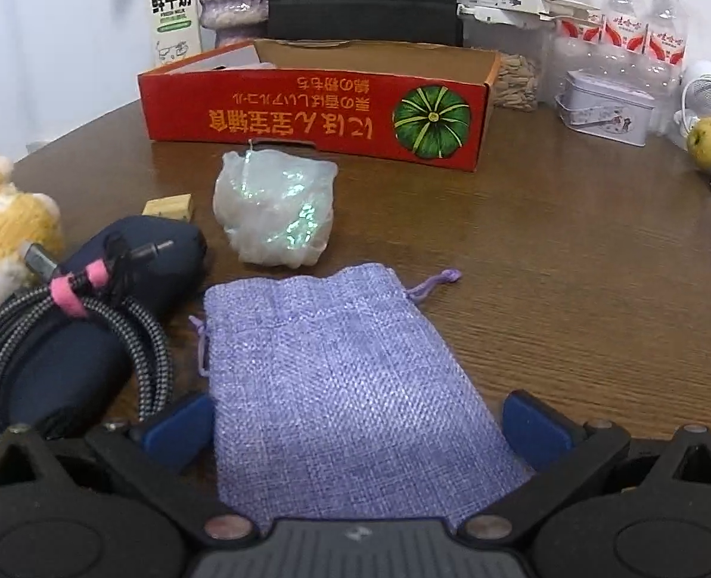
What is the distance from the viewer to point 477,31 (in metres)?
0.458

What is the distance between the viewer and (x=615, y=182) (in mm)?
335

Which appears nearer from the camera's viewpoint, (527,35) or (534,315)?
(534,315)

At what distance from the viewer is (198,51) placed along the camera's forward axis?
1.846 ft

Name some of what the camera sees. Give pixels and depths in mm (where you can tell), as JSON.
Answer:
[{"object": "dark blue case", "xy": [133, 268], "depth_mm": 156}, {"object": "purple drawstring pouch", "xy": [348, 370], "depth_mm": 165}, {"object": "coiled braided cable", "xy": [80, 334]}, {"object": "shiny crumpled wrapper", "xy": [273, 209], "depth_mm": 192}]

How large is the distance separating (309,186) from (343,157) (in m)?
0.163

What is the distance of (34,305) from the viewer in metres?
0.140

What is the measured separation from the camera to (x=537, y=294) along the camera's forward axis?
8.36 inches

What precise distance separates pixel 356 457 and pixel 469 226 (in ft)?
0.566

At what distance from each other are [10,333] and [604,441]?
0.191m

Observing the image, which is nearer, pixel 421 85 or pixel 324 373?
pixel 324 373

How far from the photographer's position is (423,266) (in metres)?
0.230

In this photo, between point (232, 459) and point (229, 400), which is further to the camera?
point (229, 400)

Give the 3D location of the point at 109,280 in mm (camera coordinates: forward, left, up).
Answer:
(148, 92, 3)

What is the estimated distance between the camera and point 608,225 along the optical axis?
271mm

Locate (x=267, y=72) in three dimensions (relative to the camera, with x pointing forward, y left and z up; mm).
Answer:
(324, 71, 175)

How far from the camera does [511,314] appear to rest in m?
0.201

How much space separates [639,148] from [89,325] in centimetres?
54.3
